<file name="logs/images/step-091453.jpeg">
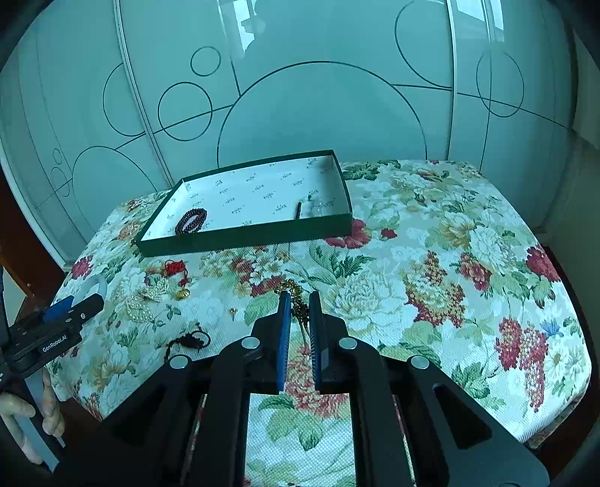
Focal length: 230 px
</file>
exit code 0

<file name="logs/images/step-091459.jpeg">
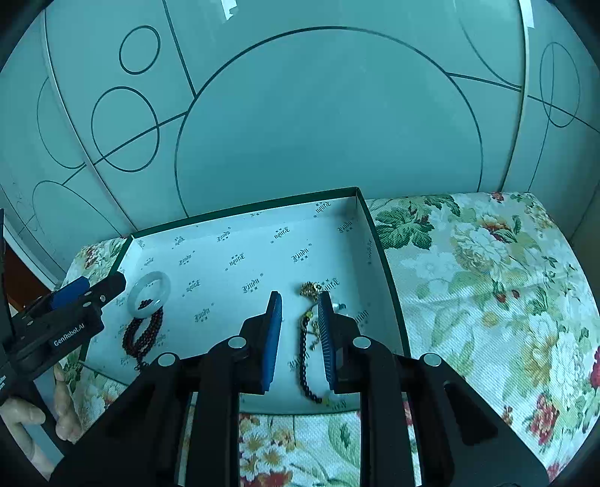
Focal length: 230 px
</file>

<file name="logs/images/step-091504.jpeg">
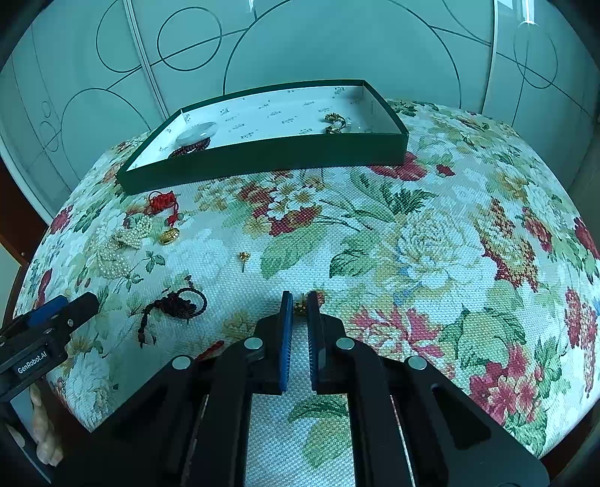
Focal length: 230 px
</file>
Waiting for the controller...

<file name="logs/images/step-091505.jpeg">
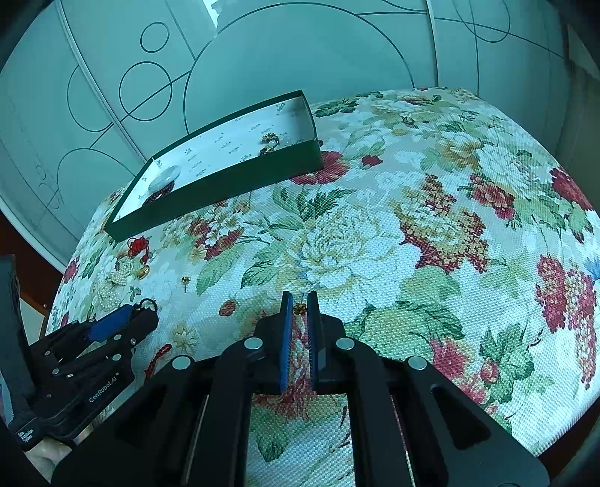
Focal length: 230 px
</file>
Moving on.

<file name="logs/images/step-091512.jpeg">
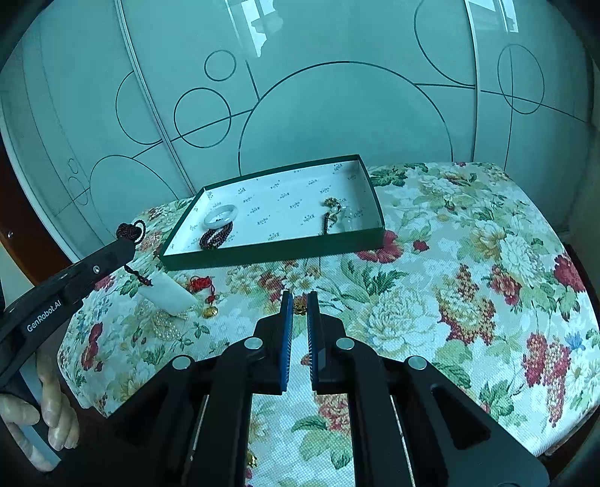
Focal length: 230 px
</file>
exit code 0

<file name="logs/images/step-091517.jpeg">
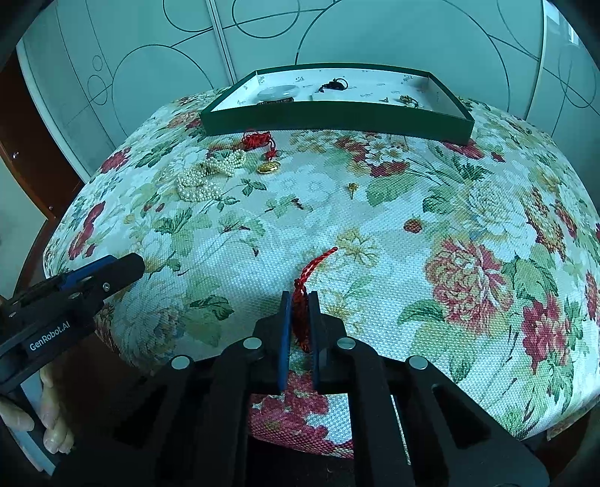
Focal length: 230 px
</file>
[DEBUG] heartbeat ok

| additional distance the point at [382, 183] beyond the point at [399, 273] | 45mm. |
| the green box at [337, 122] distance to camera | 225mm. |
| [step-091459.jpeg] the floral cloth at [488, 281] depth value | 169mm. |
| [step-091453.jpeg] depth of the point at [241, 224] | 340mm. |
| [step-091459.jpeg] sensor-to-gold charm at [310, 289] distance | 202mm. |
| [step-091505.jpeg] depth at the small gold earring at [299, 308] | 141mm. |
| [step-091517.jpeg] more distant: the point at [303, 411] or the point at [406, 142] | The point at [406, 142]. |
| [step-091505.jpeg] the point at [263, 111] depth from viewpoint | 350mm. |
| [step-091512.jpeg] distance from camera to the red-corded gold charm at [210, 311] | 255mm. |
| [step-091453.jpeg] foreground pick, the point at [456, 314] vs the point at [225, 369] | The point at [225, 369]. |
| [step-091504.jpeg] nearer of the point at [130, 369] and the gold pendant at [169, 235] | The point at [130, 369]. |
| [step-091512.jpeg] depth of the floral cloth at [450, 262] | 228mm. |
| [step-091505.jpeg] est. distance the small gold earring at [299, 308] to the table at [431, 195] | 136mm. |
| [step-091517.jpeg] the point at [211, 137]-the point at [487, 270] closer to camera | The point at [487, 270]. |
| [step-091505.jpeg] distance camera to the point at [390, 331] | 115mm. |
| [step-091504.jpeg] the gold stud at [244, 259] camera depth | 154mm. |
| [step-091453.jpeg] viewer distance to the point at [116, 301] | 260mm. |
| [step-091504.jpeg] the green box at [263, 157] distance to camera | 201mm. |
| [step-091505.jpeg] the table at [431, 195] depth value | 164mm. |
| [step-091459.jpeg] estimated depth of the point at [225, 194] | 334mm. |
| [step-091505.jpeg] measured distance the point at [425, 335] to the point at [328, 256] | 83mm. |
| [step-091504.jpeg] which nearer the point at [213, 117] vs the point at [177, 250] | The point at [177, 250]. |
